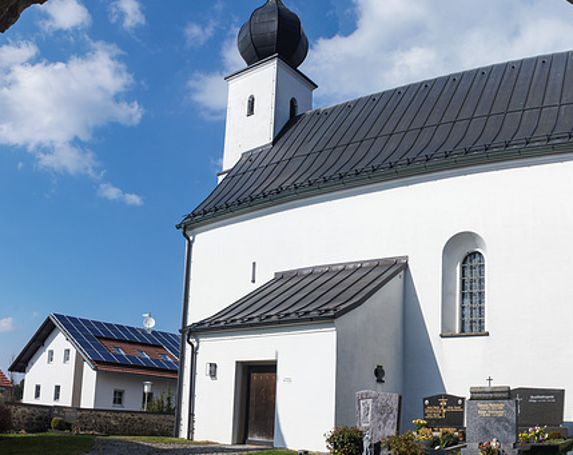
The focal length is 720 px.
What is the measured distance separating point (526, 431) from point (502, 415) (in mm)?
3360

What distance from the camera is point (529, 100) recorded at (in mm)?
20449

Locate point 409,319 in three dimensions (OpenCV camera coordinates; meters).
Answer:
(3.39, 2.54, 19.69)

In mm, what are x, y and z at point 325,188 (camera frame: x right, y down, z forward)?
(1194, -1189, 22125)

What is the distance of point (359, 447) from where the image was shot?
39.9 ft

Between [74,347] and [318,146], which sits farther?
[74,347]

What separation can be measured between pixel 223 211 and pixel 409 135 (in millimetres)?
6881

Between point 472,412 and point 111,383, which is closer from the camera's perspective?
point 472,412

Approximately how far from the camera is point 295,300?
762 inches

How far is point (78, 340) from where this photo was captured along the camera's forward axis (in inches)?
1362

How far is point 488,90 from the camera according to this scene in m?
22.0

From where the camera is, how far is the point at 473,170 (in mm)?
19449

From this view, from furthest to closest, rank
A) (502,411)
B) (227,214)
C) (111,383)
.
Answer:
(111,383), (227,214), (502,411)

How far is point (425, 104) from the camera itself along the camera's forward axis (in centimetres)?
2325

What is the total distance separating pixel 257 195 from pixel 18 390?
142 feet

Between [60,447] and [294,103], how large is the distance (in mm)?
17778

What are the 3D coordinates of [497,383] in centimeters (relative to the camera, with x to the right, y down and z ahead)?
(535, 396, 1800)

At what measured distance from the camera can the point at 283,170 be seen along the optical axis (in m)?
24.9

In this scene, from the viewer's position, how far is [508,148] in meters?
18.7

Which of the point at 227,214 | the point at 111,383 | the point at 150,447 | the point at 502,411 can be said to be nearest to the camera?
the point at 502,411

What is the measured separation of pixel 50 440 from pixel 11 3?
667 inches

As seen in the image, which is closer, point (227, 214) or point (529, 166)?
point (529, 166)

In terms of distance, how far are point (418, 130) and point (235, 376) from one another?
933cm
